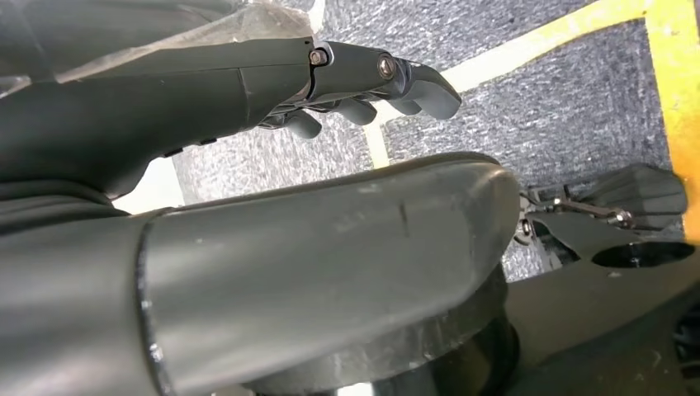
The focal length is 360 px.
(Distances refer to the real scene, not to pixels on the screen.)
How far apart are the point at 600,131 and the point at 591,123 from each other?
0.029m

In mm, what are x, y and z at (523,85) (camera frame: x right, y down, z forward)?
(468, -297, 957)

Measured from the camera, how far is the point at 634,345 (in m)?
0.163

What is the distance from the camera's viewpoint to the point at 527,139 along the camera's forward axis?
3.209ft

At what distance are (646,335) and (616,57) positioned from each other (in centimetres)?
90.7

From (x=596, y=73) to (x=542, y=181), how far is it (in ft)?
0.965

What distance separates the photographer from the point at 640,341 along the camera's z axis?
0.166 metres

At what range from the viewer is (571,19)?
2.849ft

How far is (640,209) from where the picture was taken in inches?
33.06

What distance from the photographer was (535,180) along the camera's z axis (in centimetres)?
98.5

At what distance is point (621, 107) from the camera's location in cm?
84.0

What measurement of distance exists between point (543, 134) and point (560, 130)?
0.131 ft

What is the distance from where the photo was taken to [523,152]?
38.98 inches

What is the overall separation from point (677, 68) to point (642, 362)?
2.996ft

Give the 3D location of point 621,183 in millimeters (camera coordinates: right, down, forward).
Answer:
(656, -28, 852)

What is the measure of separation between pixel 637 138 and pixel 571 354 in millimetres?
926

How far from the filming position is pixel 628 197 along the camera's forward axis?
0.847m

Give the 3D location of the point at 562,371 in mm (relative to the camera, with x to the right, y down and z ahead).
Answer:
(86, 72, 143)
